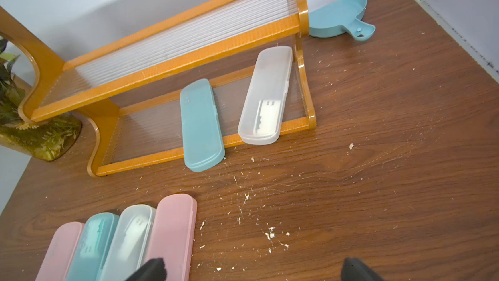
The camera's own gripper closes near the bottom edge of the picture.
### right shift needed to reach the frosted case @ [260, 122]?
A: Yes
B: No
A

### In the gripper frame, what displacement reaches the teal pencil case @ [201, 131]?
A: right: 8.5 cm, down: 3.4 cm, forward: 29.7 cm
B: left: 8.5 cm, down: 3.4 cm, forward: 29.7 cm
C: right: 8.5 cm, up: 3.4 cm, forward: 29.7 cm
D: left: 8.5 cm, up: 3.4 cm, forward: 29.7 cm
B

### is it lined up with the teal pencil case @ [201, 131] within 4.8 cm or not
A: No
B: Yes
A

